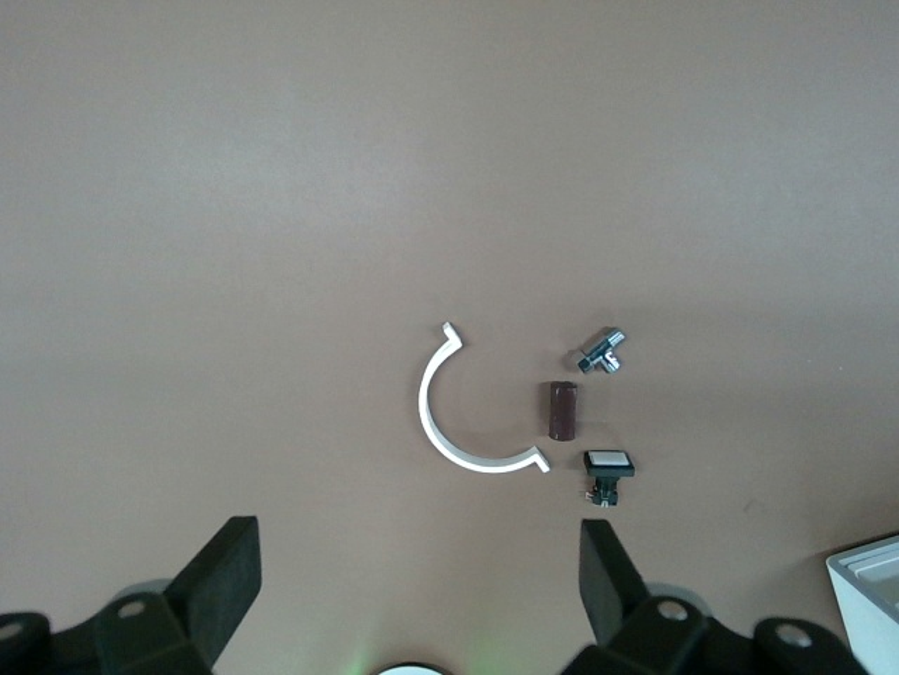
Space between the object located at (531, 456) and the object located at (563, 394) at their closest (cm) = 2.2 centimetres
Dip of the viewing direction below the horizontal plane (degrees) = 79°
